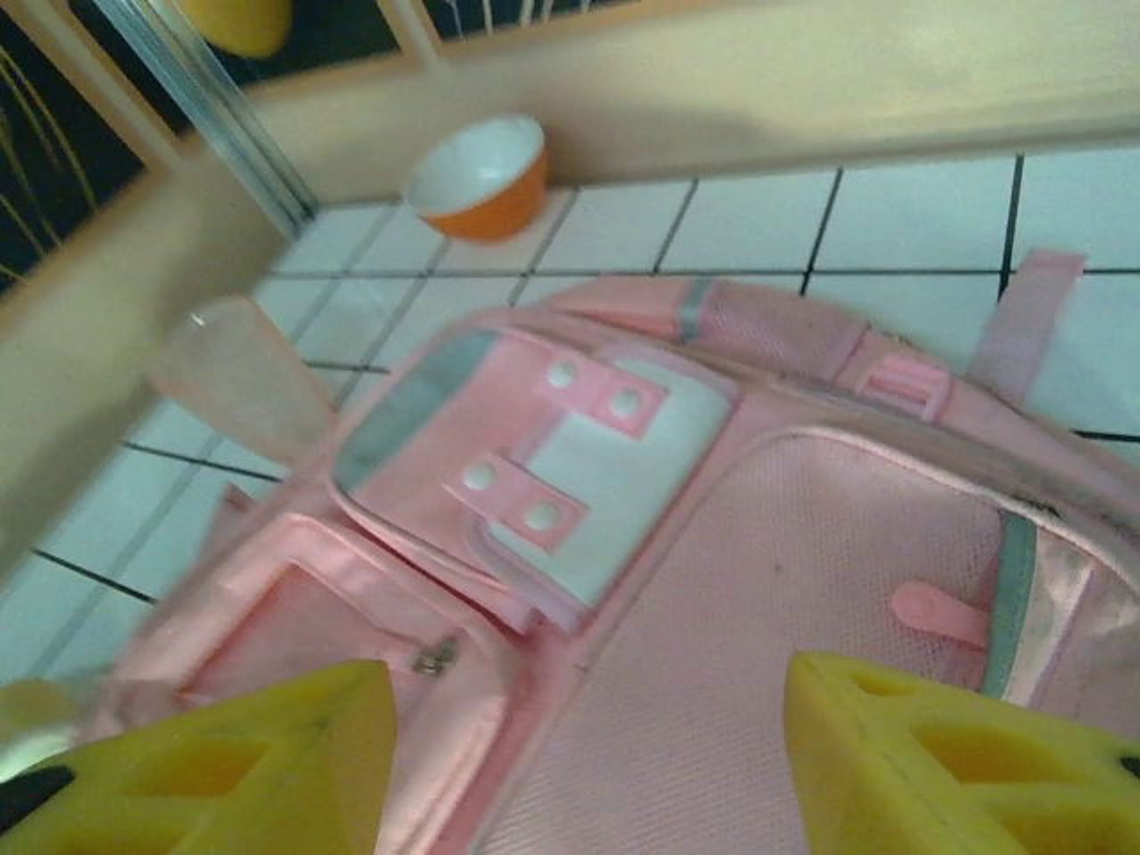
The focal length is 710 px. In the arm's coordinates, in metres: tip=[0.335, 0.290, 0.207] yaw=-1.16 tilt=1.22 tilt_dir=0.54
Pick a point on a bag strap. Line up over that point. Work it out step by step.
Bag strap: pixel (1007, 360)
Going straight down, the gripper lands: below the picture
Error right in the picture ≈ 0.148 m
Error up in the picture ≈ 0.208 m
Picture right, in the arm's axes = (cos(yaw), sin(yaw)) = (cos(-1.16), sin(-1.16)) = (0.399, -0.917)
Picture up, in the arm's axes = (-sin(yaw), cos(yaw)) = (0.917, 0.399)
Move = error right * picture right + error up * picture up = 0.148 * (0.399, -0.917) + 0.208 * (0.917, 0.399) = (0.250, -0.053) m
Target = tip + move = (0.335, 0.290) + (0.250, -0.053) = (0.585, 0.237) m
Length of the move = sqrt(0.250^2 + (-0.053)^2) = 0.256 m
Lined up before moving (within 0.02 m)? 0.256 >= 0.02, so no
